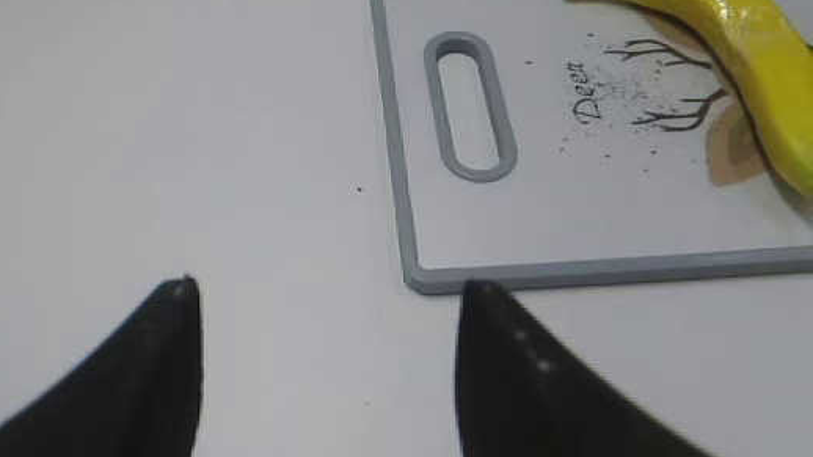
[request] gap between jaw tips and the banana (inches)? Digits only.
[reply] 14.8
